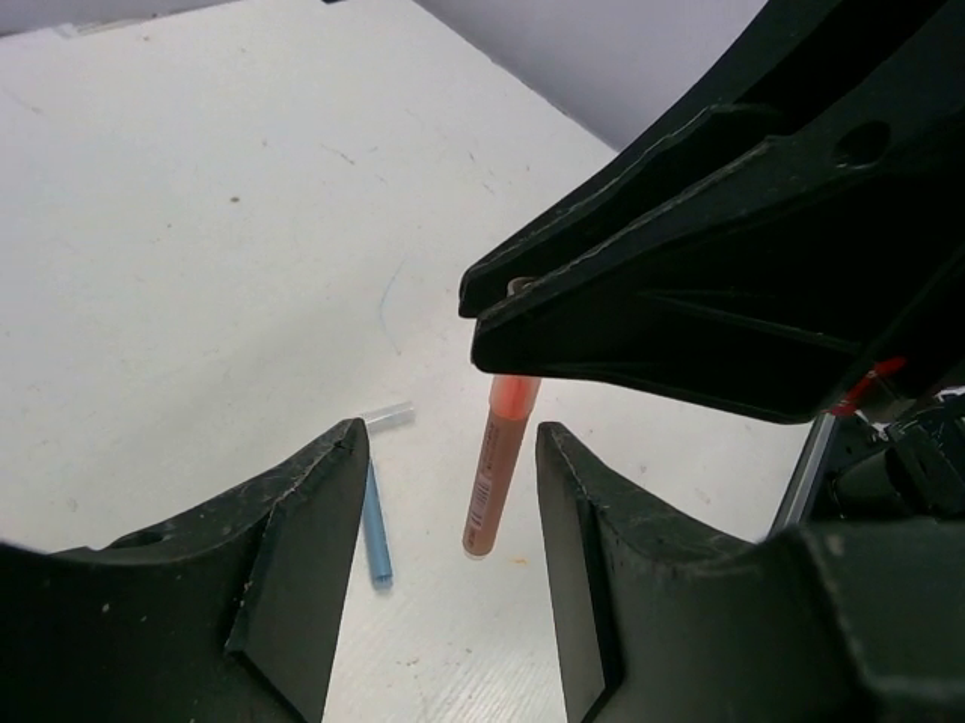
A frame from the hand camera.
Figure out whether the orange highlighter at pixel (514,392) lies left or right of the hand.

For the orange highlighter at pixel (514,392), it's right.

